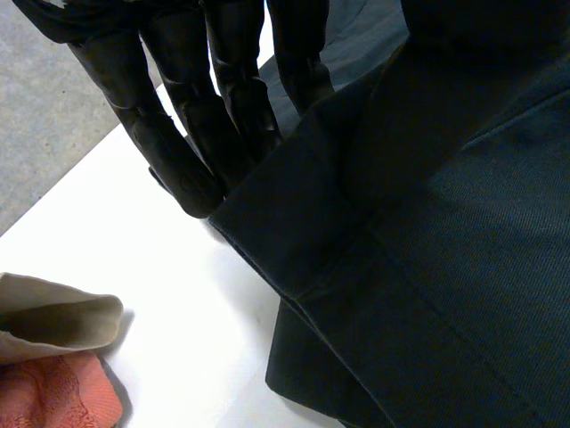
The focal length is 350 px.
Please tell me the depth of point column 36, row 30 as seen from the camera. Measure in meters. A rough figure will do.
Answer:
0.50 metres
How far does point column 44, row 218 lie from the point of view of this shot, in meters? A rough figure will do.
Answer:
0.50 metres
what depth is point column 52, row 152 at
Measure in meters. A rough figure will do.
Answer:
0.55 metres
